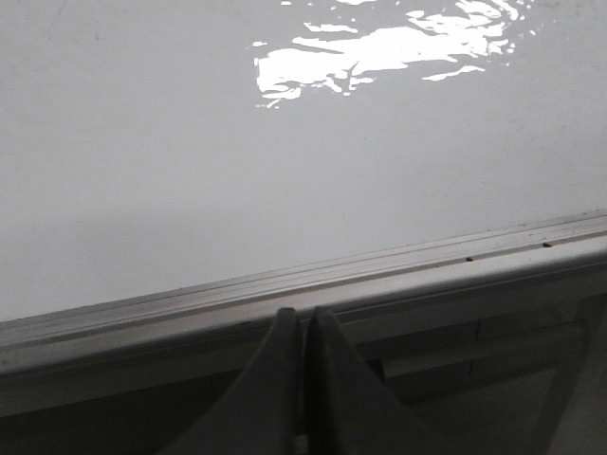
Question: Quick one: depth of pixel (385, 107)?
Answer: Seen from the camera, pixel (385, 107) lies at a depth of 205 mm.

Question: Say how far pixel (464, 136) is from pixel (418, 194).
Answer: Pixel (464, 136) and pixel (418, 194) sit about 33 mm from each other.

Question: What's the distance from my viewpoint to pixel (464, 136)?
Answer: The camera depth at pixel (464, 136) is 204 mm.

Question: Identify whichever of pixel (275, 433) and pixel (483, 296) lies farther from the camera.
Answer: Of the pair pixel (275, 433) and pixel (483, 296), the one farther out is pixel (483, 296).

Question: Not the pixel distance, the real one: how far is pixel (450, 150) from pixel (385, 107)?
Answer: The straight-line distance between pixel (450, 150) and pixel (385, 107) is 33 mm.

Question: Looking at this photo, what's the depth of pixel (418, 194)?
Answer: The distance from the camera to pixel (418, 194) is 200 mm.

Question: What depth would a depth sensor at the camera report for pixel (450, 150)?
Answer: The z-distance from the camera to pixel (450, 150) is 203 mm.

